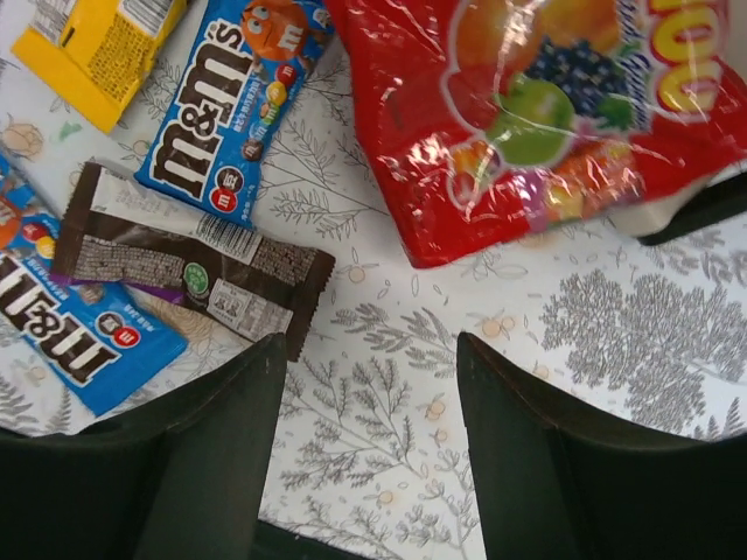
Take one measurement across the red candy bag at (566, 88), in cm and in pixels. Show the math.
Physical size ≈ 13.6 cm
Opposite edges: (358, 138), (723, 51)
Apparent size = sqrt((723 - 358)^2 + (138 - 51)^2) = 375 px
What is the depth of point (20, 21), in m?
0.220
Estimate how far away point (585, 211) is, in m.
0.202
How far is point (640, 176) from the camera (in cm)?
19.1
